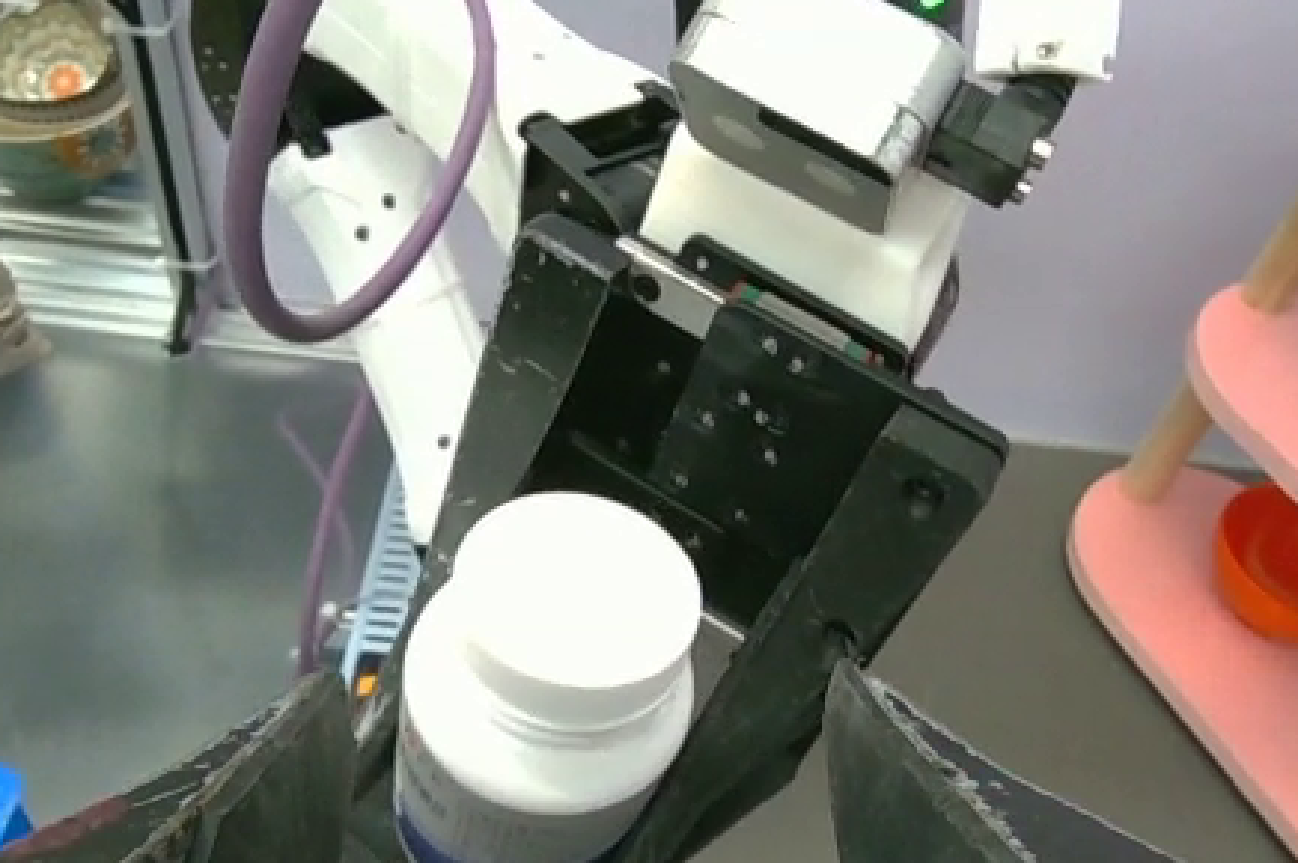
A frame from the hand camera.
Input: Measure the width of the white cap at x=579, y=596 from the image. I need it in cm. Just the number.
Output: 3.8
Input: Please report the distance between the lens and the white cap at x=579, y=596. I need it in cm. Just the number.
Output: 17.8
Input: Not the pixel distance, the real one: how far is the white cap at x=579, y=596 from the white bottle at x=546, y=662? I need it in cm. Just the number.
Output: 1.3
